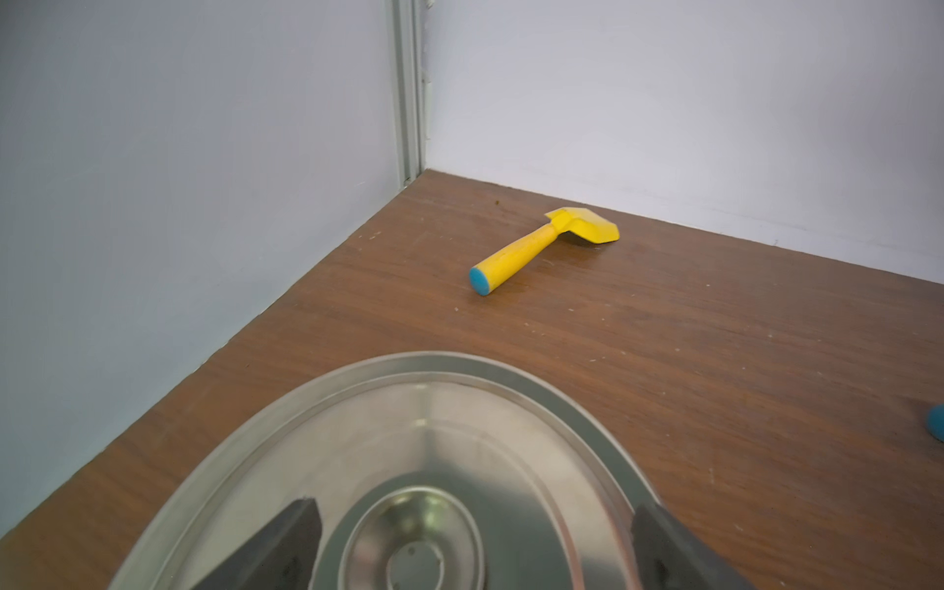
What forward distance along the gripper's axis separates the fingertips from the yellow toy shovel at pixel column 542, row 245?
0.297 m
